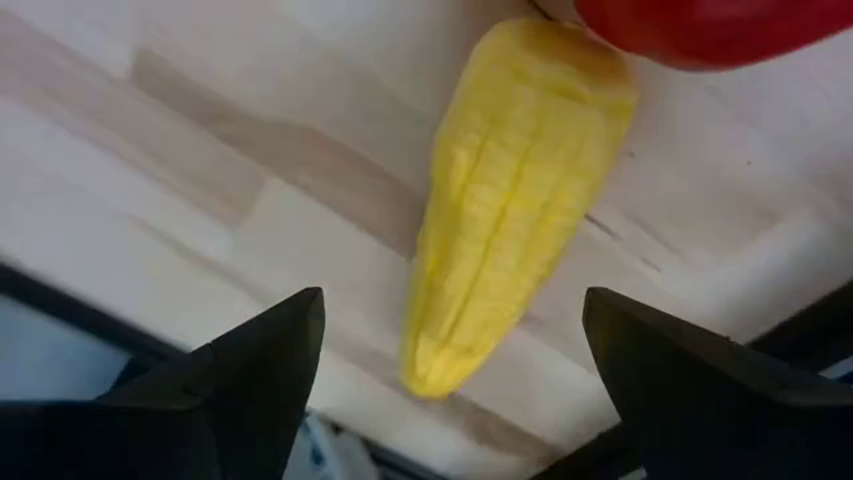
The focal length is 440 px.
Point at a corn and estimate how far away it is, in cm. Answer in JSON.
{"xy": [537, 119], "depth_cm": 9.0}
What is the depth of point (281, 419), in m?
0.08
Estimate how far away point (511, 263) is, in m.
0.11
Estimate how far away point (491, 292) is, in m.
0.12
